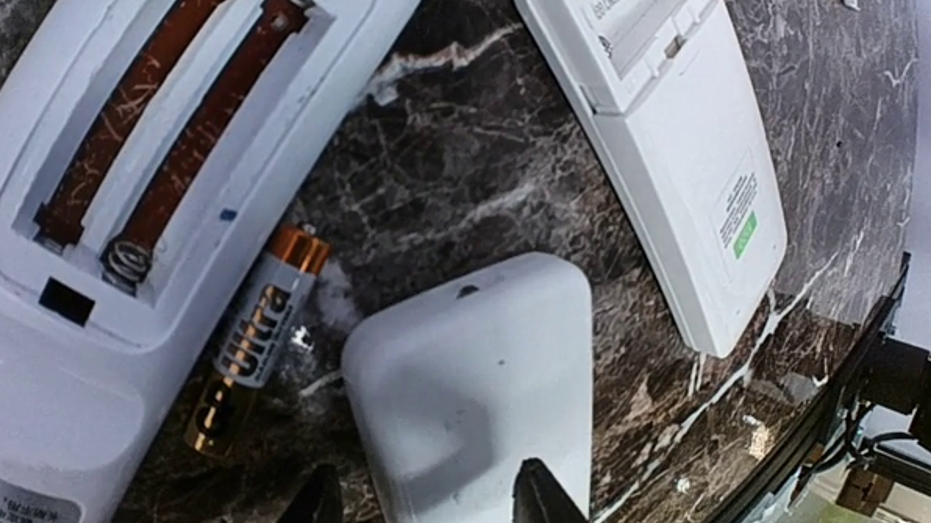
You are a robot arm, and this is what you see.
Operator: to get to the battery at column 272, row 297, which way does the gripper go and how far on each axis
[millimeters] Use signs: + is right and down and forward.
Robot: [-25, -40, +5]
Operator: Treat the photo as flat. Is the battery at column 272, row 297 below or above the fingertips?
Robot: above
